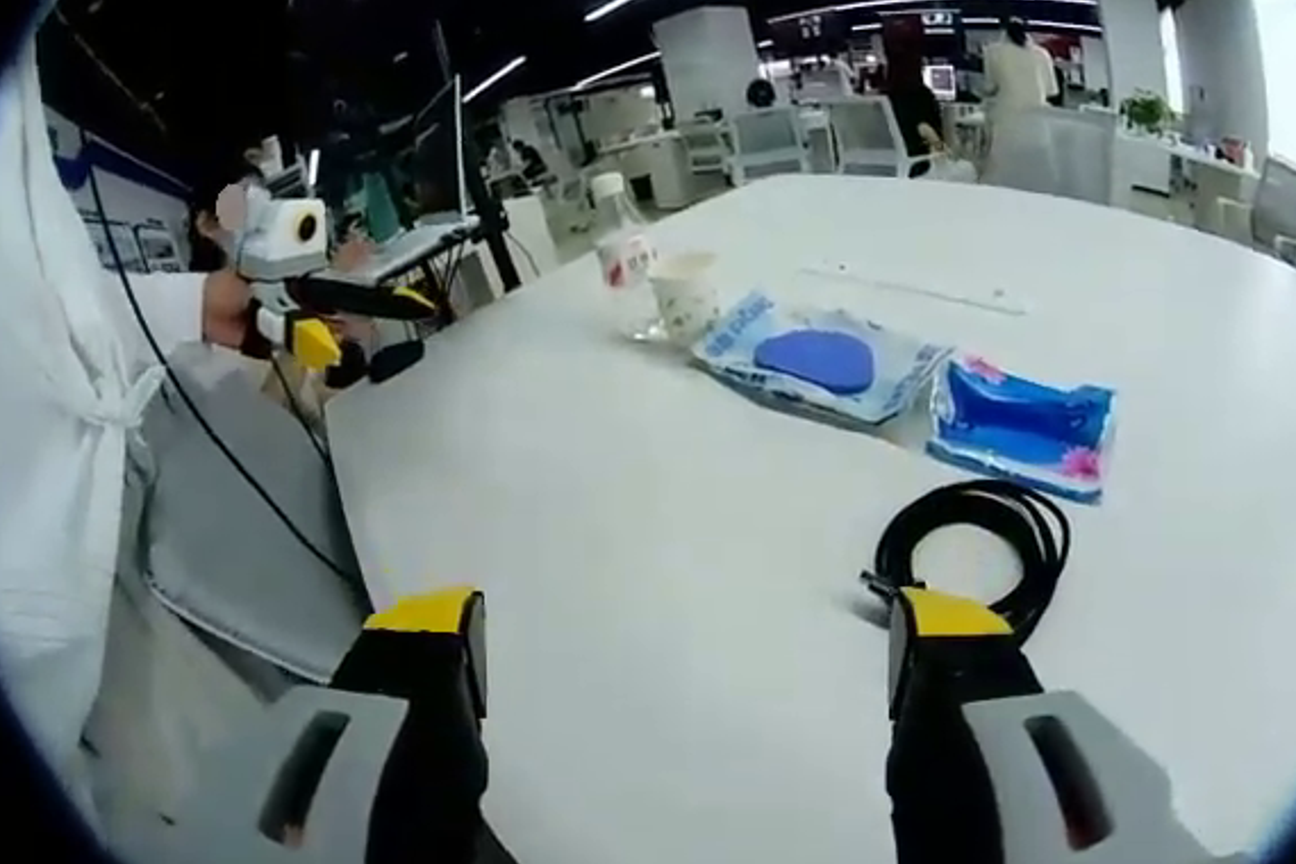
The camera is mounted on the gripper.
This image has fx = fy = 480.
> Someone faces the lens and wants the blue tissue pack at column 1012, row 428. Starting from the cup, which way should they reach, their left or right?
Left
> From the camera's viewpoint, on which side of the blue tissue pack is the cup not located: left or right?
Right
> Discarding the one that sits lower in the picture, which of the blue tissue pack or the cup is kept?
The cup
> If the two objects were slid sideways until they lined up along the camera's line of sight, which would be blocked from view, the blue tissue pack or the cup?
The cup
